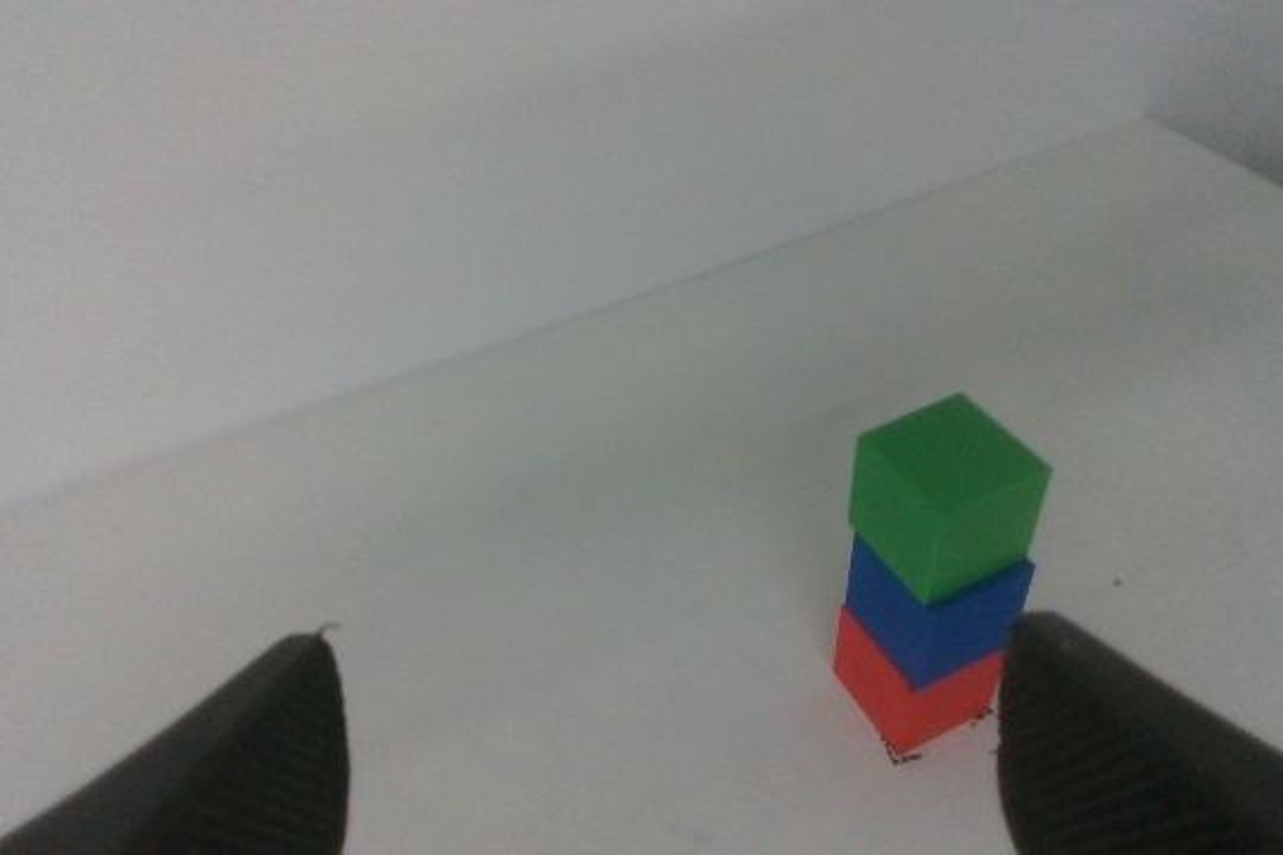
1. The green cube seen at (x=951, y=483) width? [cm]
7.5 centimeters
